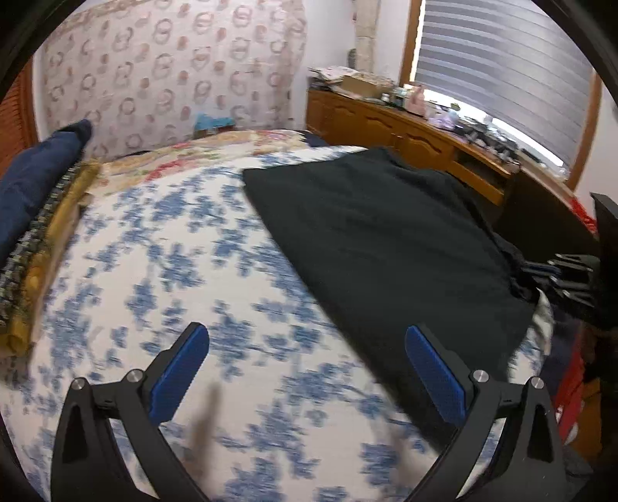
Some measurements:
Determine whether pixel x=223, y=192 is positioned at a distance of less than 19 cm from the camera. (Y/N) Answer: N.
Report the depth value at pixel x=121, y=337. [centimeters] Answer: About 13.5 cm.
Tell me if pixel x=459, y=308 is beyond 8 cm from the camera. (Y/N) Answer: Y.
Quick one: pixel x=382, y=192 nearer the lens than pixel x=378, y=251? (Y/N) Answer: N.
